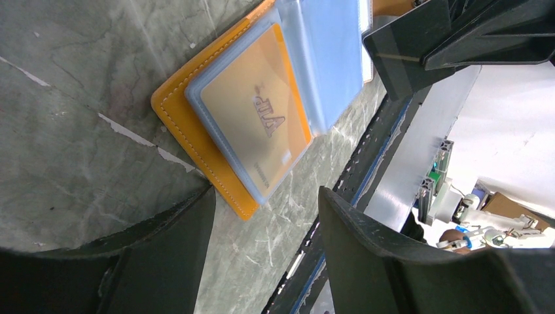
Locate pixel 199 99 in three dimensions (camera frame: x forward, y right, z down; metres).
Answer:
(0.115, -0.031, -0.024)

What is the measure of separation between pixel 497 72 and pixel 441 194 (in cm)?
53.4

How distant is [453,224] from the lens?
3.200 ft

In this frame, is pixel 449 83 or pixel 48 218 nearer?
pixel 48 218

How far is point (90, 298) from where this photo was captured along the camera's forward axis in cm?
5.6

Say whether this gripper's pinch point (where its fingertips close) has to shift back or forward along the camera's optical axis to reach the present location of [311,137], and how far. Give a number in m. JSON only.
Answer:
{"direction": "forward", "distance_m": 0.046}

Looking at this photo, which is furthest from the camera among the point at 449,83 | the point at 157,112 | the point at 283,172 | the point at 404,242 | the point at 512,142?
the point at 512,142

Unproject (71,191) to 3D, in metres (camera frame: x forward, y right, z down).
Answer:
(0.100, -0.074, 0.012)

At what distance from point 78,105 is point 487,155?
206.7 centimetres

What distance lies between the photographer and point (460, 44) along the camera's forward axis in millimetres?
197

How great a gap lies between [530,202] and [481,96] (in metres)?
1.319

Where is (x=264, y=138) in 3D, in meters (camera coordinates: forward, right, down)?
(0.156, -0.007, -0.011)

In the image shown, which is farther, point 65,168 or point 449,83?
point 449,83

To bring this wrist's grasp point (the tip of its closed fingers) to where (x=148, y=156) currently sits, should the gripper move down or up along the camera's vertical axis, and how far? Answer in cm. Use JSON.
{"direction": "up", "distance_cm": 1.9}

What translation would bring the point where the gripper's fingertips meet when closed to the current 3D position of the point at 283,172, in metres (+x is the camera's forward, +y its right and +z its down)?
(0.033, 0.010, -0.009)

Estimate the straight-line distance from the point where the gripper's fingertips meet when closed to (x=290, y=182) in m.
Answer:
0.070

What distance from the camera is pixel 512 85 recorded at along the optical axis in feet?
3.519

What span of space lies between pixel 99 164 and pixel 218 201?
70 millimetres

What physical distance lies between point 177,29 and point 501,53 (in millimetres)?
225

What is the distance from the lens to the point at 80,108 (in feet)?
0.305

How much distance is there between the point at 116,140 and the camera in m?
0.105

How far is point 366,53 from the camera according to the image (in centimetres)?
20.5

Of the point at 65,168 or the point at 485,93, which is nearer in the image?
the point at 65,168

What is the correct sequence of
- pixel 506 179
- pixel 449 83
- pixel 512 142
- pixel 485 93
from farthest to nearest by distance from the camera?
pixel 506 179 → pixel 512 142 → pixel 485 93 → pixel 449 83

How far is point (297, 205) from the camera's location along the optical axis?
23.9cm

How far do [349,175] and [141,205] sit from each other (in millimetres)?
228

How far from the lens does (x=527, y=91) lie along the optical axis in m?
1.062
